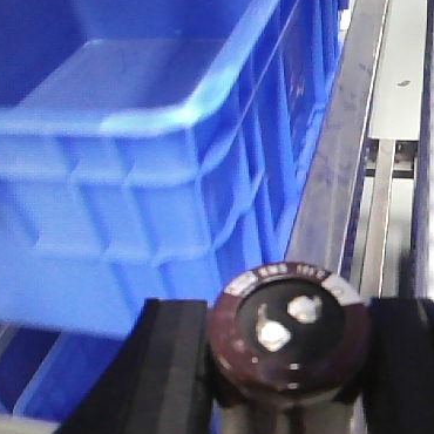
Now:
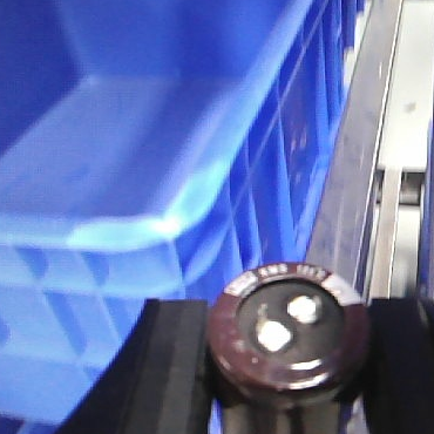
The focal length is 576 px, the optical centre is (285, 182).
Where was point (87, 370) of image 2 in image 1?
[112, 265]
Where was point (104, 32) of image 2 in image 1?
out of view
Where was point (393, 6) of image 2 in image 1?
out of view
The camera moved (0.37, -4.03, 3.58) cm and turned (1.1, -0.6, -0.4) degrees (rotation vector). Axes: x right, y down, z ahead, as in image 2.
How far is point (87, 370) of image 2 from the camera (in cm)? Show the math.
Match in image 1: (112, 265)
Lens distortion: small
Without the rotation = (112, 265) rotated by (-1.1, 0.6, 0.4) degrees = (117, 275)
Disparity in y = 275 - 370 = -95 px
Pixels from centre = 275 - 182 = 93 px
Depth = (focal length * move down - pixels from centre * move ahead) / disparity = (576 * (-4.03) - 93 * 3.58) / (-95) = (-2321.28 - 332.94) / (-95) = -2654.22 / (-95) = 27.9 cm
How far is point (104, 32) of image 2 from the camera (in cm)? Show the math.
Match in image 1: out of view, so can't triangulate
Depth: about 64.3 cm
